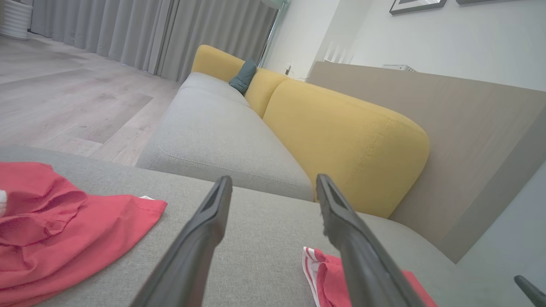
Q1. need distance the small teal pillow @ column 243, row 77 to the spot at pixel column 292, row 21
A1. About 1.01 metres.

Q2. What is the depth value of the spot at pixel column 256, row 148?
A2. About 0.77 metres.

Q3. Let me know the depth of the small teal pillow @ column 243, row 77.
A3. About 2.37 metres.

Q4. How far is the spot at pixel column 378, row 51 beyond the spot at pixel column 437, row 24 as seen from the camera?
A4. About 0.39 metres.

Q5. Please tell me the depth of the spot at pixel column 216, row 25 as seen from the camera.
A5. About 3.25 metres.

Q6. Does the spot at pixel column 169, row 168 or the spot at pixel column 186, row 14 sit farther from the camera?
A6. The spot at pixel column 186, row 14.

